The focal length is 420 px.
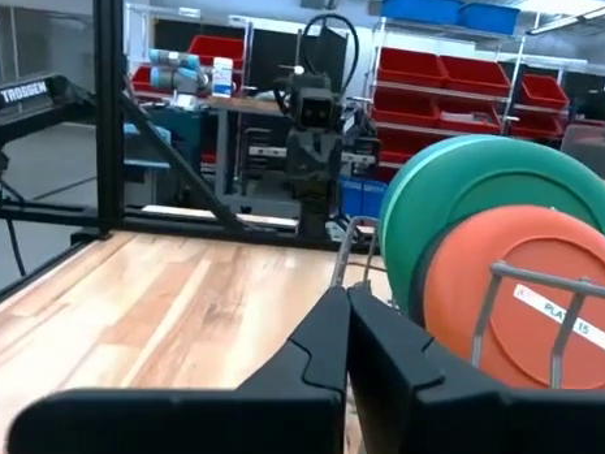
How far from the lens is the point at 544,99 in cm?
399.8

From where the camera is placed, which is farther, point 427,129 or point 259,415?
point 427,129

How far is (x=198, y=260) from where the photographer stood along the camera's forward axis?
2.146 feet

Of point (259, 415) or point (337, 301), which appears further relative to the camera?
point (337, 301)

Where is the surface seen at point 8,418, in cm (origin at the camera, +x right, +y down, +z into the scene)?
(-22.5, 14.6, 31.9)

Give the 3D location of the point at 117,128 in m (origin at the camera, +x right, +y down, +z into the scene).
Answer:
(-0.309, -0.165, 0.703)

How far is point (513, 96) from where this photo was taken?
3.90 metres

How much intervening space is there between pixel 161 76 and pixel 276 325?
2468 millimetres

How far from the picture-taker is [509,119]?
3.82 metres

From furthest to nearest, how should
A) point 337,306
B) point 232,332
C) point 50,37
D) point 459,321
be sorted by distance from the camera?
point 50,37 → point 232,332 → point 459,321 → point 337,306

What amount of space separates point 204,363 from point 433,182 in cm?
29.1

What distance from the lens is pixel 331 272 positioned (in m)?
0.66

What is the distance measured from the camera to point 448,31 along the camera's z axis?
3465mm

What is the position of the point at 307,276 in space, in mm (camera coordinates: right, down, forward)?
(8, 75, 635)

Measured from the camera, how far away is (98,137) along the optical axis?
700 millimetres

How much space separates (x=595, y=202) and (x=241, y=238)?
530 millimetres

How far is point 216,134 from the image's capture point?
2891 millimetres

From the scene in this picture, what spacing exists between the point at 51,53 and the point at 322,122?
16.266 feet

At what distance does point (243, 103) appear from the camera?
251.2cm

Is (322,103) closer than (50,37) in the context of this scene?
Yes

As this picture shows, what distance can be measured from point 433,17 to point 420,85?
1.724 ft

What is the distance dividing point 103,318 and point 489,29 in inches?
146.18

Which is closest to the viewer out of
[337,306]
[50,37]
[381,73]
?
[337,306]
